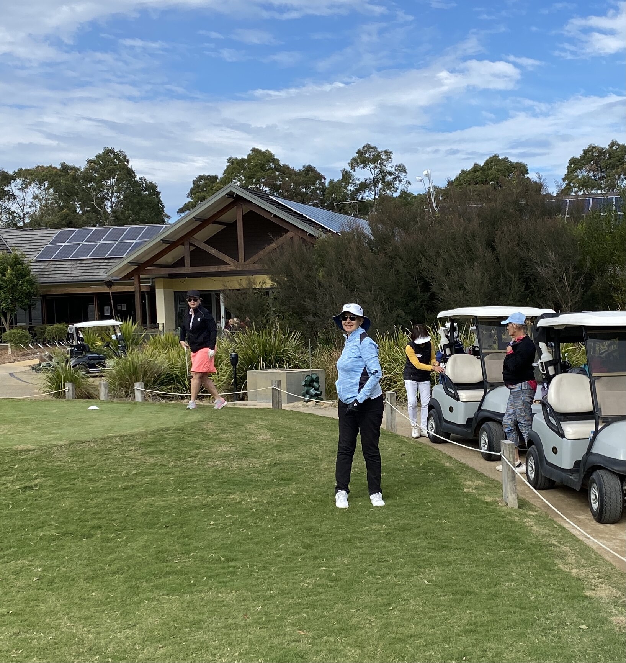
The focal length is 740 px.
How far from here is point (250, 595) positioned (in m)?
4.63

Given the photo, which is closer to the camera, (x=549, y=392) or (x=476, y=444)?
(x=549, y=392)

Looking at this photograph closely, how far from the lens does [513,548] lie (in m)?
5.46

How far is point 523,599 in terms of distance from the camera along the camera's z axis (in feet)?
14.8

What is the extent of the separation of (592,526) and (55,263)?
29629mm

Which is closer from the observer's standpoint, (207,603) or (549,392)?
(207,603)

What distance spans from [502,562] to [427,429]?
16.6ft

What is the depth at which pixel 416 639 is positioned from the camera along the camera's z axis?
4.01 meters

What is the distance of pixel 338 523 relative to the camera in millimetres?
6020

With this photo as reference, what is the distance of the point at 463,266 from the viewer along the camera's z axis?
1545 centimetres

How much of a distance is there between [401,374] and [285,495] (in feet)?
25.0

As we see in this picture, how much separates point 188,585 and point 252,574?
44 cm

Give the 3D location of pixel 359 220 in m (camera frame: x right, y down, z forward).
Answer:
(1.78, -4.24, 28.03)

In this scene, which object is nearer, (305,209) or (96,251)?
(305,209)

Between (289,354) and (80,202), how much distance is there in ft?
163

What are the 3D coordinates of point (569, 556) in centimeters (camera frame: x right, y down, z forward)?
(185, 162, 532)

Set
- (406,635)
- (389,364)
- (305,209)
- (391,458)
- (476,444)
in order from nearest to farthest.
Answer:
(406,635)
(391,458)
(476,444)
(389,364)
(305,209)

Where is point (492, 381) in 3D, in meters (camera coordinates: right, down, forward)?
(2.34, 0.65, 9.61)

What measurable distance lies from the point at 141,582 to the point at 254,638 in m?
1.15

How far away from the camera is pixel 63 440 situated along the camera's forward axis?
791cm

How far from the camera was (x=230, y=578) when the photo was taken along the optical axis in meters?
4.91

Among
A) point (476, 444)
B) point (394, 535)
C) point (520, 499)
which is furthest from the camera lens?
point (476, 444)

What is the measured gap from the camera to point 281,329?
58.5 ft
